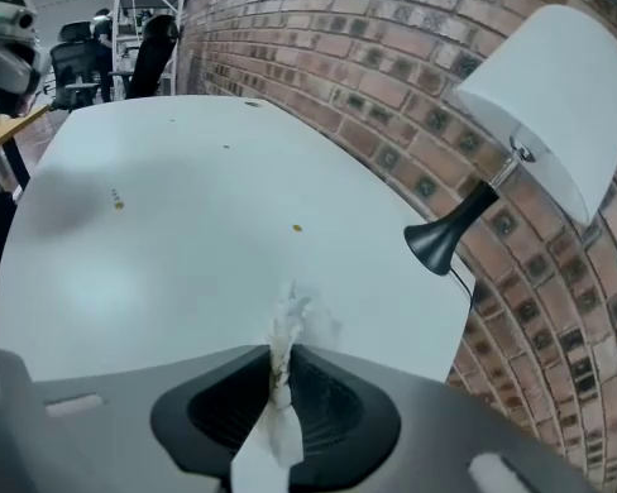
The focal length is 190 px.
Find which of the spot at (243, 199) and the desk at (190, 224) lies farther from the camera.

the spot at (243, 199)

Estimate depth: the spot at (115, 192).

about 140mm

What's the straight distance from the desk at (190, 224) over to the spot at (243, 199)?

about 69mm

